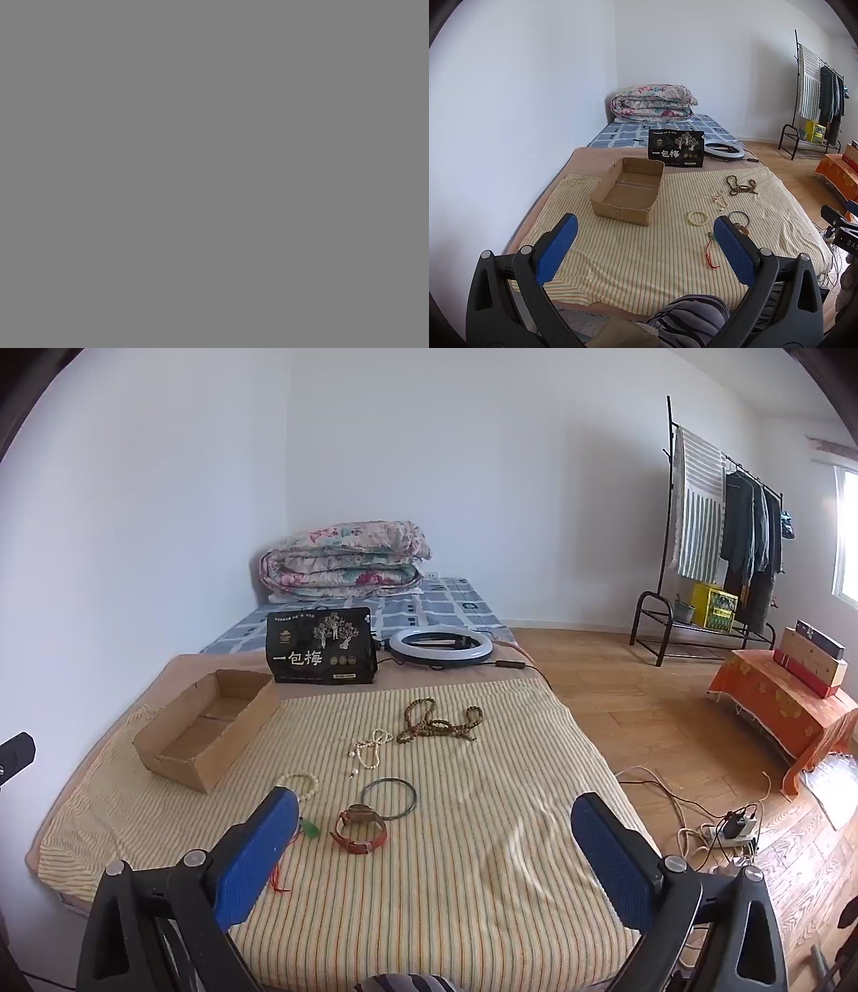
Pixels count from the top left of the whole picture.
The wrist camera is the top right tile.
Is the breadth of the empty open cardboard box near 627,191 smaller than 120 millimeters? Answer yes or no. No
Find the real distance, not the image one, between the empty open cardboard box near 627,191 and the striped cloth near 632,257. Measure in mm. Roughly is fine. Approx. 238 millimeters
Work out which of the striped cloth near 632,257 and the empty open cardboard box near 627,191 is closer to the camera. The striped cloth
